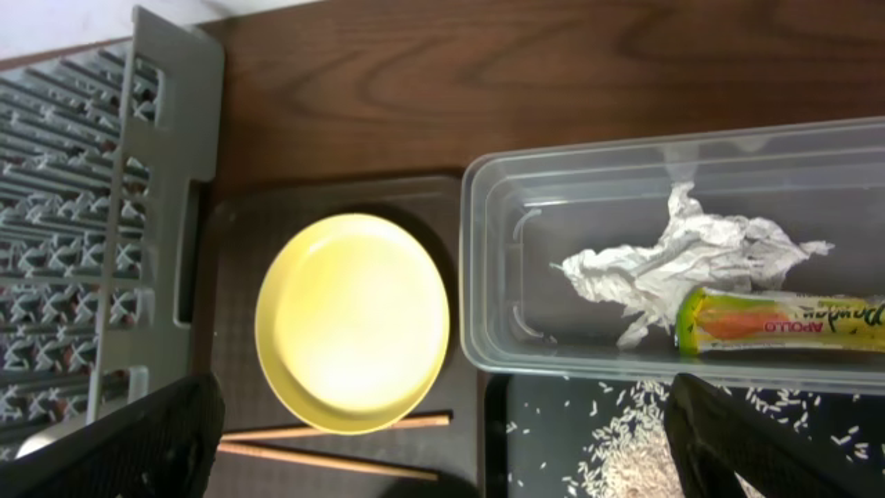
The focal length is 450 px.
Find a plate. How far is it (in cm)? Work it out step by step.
Position in the image: (351, 311)
Edges: (351, 215), (351, 433)
Size in pixels = 433 − 215 = 218 px
Physical size ≈ 18.6 cm
Distance = focal length × physical size ÷ size in pixels = 450 × 18.6 ÷ 218 = 38.4 cm
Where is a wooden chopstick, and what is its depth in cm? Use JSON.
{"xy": [259, 451], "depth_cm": 41.4}
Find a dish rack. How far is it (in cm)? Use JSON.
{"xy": [65, 122], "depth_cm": 51.0}
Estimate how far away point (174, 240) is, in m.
0.432
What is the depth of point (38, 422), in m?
0.494
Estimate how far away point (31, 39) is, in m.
0.566
